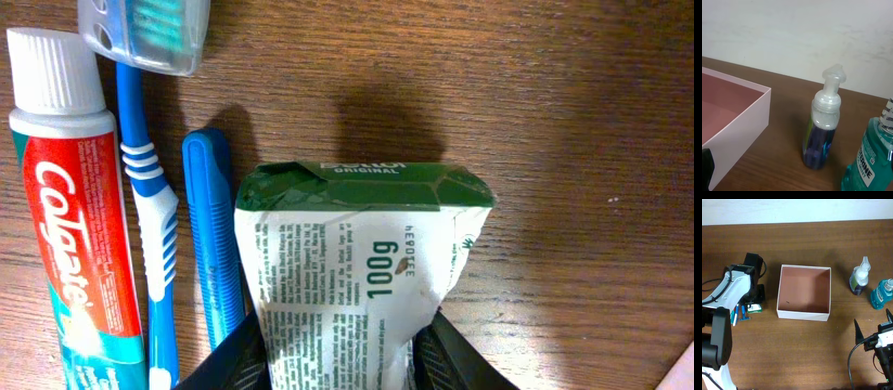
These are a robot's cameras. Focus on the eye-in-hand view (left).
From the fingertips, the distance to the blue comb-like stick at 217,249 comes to 42 millimetres.
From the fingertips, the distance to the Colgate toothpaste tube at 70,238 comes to 79 millimetres.
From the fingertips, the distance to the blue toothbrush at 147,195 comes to 66 millimetres.
